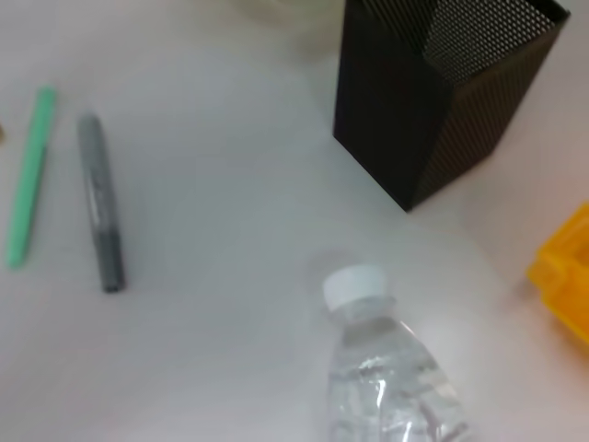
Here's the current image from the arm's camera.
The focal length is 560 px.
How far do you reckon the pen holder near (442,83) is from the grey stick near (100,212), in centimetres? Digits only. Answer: 19.5
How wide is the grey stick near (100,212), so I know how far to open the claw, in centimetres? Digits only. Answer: 1.5
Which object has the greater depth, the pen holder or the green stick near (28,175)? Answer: green stick
